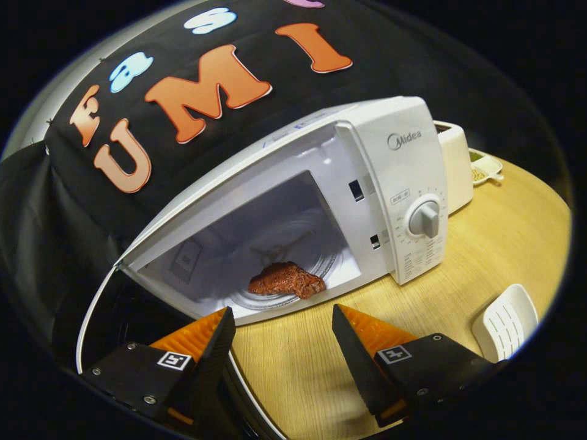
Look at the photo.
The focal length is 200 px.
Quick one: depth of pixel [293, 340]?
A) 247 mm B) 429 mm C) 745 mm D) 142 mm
A)
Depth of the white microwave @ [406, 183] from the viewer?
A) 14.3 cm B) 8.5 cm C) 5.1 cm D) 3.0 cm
A)
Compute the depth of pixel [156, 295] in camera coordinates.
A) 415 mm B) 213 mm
B)
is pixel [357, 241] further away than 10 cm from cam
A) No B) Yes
B)
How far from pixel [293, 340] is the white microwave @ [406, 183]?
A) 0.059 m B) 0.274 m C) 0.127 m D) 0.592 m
B)
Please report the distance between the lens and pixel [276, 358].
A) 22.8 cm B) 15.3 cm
A)
